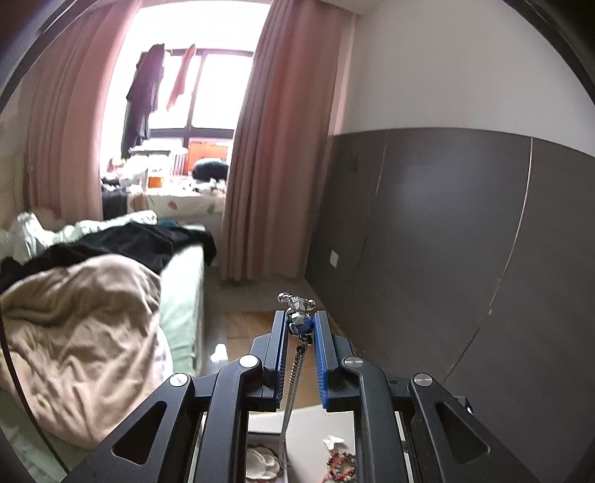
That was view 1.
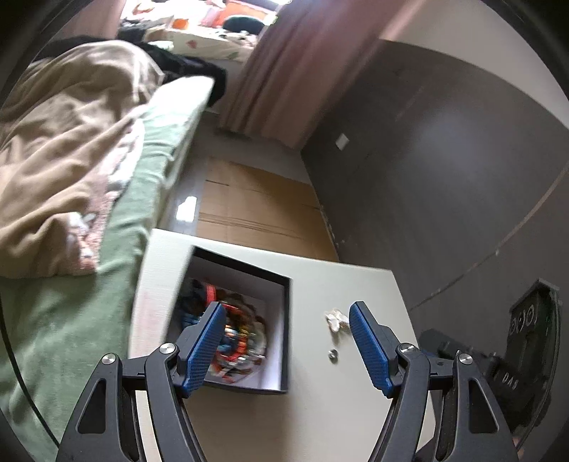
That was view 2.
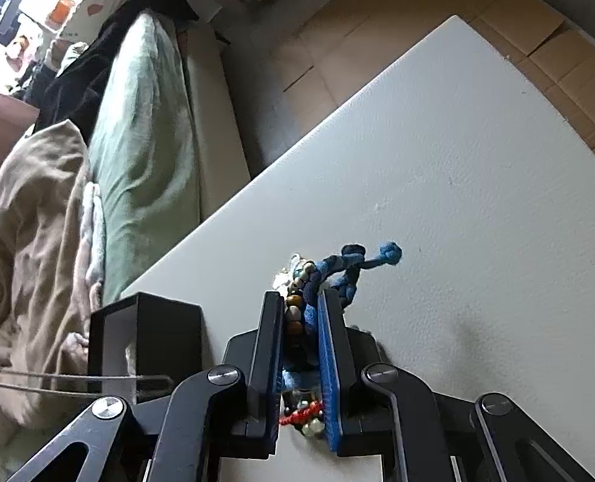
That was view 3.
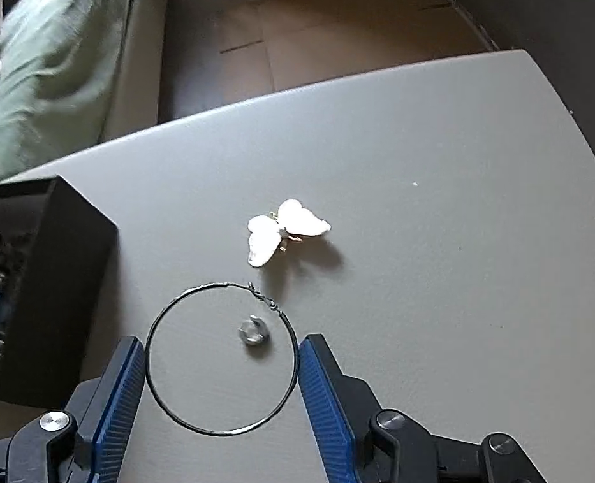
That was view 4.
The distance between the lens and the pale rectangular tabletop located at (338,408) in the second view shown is twenty-one centimetres.
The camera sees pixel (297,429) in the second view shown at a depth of seventeen centimetres.
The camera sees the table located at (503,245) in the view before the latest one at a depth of sixteen centimetres.
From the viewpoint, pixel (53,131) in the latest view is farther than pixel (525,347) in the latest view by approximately twenty-four centimetres.
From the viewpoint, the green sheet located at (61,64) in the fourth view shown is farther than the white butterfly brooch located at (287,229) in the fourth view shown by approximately twenty-four centimetres.
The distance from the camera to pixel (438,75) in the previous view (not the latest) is twenty centimetres.
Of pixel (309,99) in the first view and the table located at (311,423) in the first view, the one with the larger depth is pixel (309,99) in the first view.
